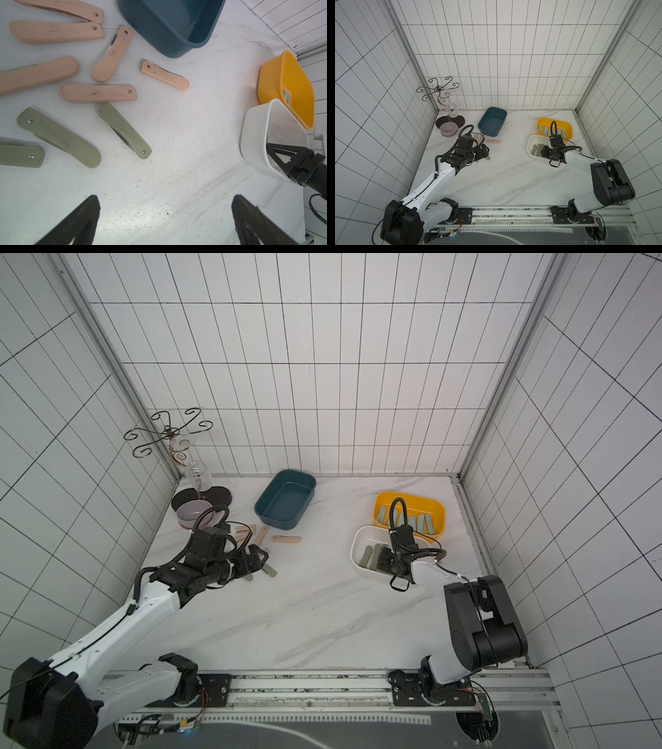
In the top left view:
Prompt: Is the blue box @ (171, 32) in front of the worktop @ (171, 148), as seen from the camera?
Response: Yes.

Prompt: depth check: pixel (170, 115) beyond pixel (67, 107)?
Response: Yes.

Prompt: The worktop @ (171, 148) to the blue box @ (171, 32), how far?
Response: Around 17.3 cm.

